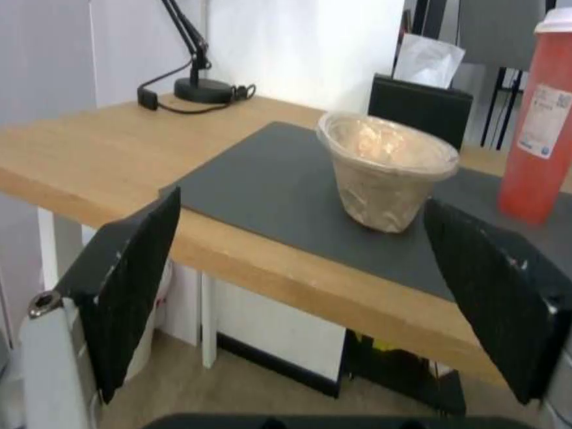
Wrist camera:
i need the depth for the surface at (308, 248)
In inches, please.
11.7in
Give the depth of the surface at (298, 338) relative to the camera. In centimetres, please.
113.3cm
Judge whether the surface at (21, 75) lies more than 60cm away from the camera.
yes
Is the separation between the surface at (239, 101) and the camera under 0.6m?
no
